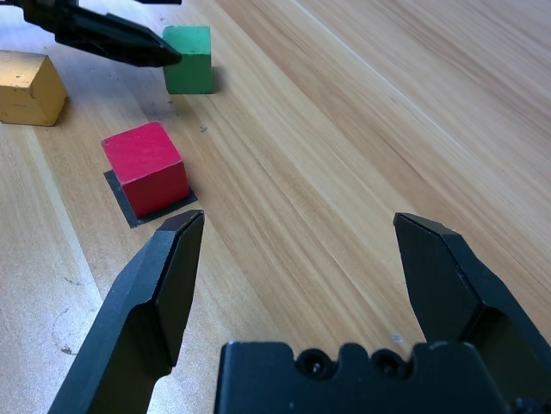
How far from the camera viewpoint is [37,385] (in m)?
0.174

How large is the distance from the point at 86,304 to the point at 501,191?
316mm

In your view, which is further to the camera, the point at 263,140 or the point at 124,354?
the point at 263,140

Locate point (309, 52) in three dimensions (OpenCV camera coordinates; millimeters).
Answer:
(41, -159, 352)

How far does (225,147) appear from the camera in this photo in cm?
27.2

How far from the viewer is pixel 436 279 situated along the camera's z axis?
0.098 metres

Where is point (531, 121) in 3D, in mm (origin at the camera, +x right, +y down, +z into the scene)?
(256, -83, 329)

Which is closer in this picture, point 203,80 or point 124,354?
point 124,354

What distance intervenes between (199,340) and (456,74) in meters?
0.361

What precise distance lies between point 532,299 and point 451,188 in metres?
0.095

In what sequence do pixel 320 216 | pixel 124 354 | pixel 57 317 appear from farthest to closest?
pixel 320 216
pixel 57 317
pixel 124 354

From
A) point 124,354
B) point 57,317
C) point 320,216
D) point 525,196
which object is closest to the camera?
point 124,354

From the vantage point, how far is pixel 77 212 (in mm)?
229

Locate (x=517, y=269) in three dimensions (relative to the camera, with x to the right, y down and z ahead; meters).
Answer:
(0.176, 0.045, 0.238)

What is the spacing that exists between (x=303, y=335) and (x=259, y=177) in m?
0.118

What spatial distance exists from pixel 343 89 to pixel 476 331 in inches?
11.17

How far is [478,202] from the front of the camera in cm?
26.8

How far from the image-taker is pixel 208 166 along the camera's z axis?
26.1 cm

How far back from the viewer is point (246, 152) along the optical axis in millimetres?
272

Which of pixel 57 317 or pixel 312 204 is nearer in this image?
pixel 57 317

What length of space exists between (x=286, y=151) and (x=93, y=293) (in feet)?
0.558

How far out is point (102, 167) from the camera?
25.1 cm

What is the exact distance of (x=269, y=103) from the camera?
30.5 cm
